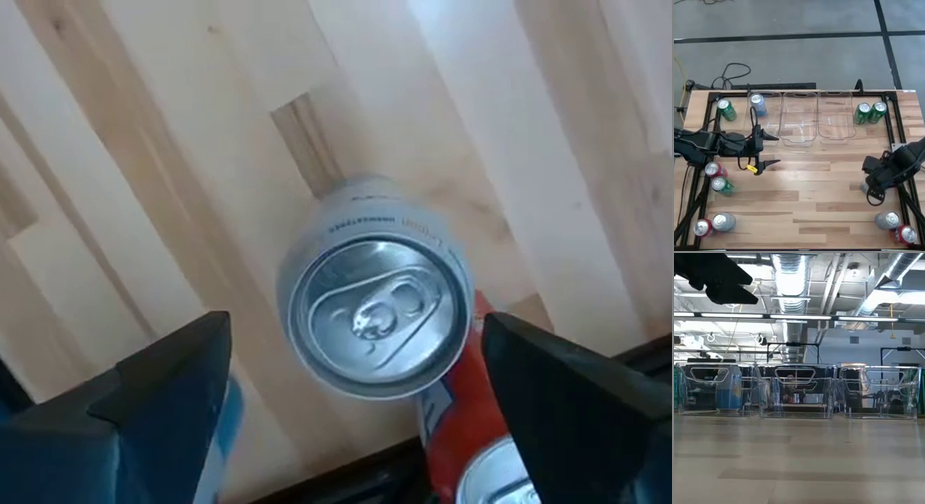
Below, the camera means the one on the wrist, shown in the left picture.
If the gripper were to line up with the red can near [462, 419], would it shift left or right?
right

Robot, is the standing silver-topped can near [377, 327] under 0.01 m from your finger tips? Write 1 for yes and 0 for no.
0

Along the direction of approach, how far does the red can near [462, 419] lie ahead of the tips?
approximately 3.1 cm

